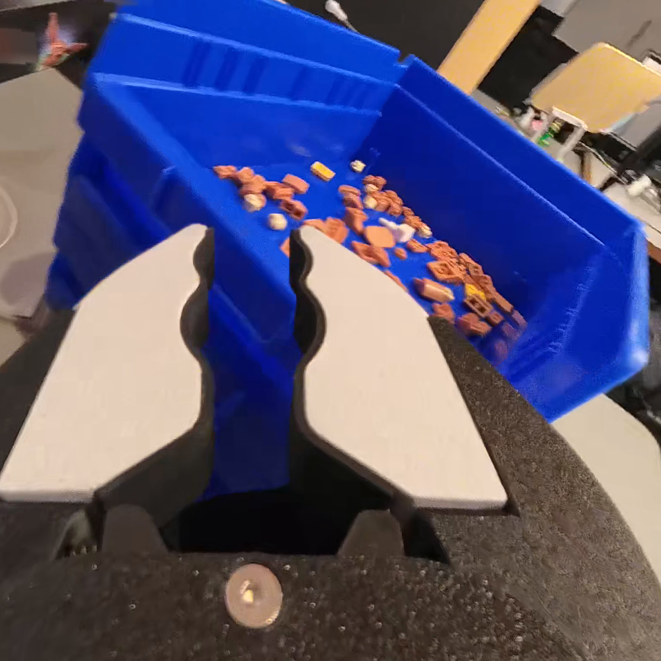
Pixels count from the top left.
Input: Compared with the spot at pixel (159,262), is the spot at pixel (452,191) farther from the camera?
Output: yes
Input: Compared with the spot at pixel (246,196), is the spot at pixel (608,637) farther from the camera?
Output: no
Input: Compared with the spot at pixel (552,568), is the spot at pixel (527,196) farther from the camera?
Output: yes
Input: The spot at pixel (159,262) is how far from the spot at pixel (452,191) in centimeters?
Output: 34.1 centimeters
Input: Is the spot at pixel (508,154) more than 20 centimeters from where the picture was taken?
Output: yes
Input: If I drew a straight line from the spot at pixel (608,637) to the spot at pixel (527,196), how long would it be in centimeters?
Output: 36.0 centimeters
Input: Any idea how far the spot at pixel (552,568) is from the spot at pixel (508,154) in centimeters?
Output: 36.7 centimeters
